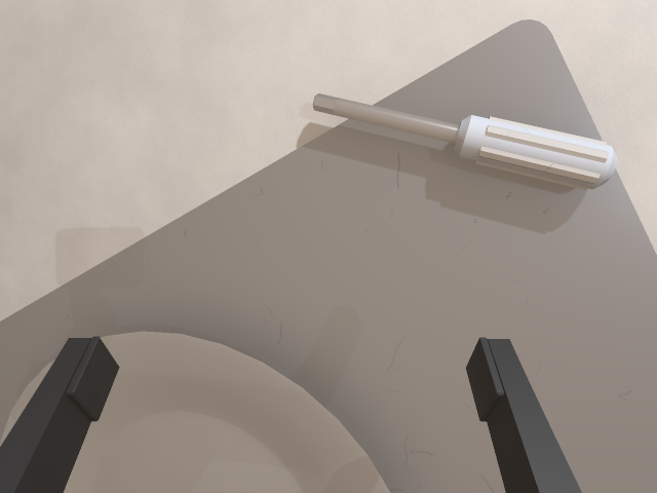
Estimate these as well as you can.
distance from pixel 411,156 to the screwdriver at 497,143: 4 centimetres
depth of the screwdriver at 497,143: 16 centimetres
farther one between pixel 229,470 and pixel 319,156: Pixel 229,470
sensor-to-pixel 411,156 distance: 18 centimetres
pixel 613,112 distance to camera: 16 centimetres
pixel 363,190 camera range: 19 centimetres
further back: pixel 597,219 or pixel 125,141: Pixel 125,141
